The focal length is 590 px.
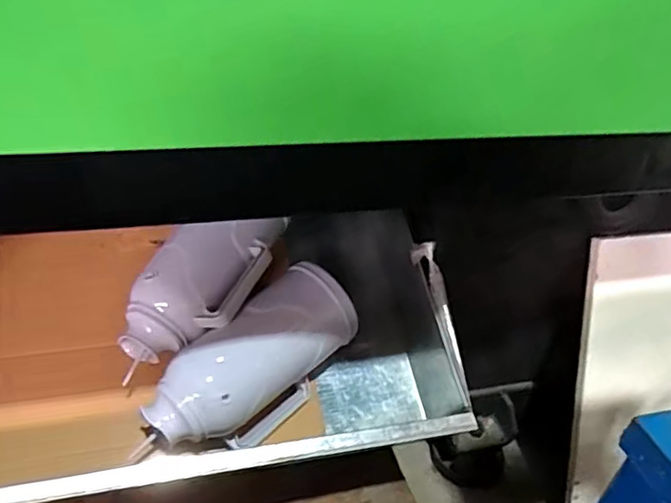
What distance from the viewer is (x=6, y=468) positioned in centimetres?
85.2

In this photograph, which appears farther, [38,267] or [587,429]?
[587,429]

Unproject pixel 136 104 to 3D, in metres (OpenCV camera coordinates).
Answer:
(-0.161, -0.117, 0.472)

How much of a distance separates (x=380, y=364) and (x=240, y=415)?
11.78 inches

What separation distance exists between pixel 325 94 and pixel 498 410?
3.134 ft

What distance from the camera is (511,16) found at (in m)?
0.537

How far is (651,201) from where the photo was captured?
91.1cm

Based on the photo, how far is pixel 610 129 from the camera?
0.646 metres

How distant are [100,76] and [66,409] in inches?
25.55

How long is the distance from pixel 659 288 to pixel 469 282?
1.147ft

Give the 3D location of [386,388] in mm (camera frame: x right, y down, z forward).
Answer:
(88, 244, 1049)

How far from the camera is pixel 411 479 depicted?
1.225 meters

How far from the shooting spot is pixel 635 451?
0.569m

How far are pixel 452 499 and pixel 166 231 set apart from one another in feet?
2.596

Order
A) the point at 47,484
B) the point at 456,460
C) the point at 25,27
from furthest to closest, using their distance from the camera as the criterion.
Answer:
the point at 456,460
the point at 47,484
the point at 25,27

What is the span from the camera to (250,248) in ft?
3.207

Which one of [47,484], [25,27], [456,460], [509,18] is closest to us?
[25,27]

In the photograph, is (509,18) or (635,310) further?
(635,310)

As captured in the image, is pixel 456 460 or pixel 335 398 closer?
pixel 335 398

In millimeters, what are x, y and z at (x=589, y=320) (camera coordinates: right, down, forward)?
(450, 125, 1080)

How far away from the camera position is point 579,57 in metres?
0.585

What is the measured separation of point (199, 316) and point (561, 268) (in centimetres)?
66.1

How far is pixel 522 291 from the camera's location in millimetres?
1134
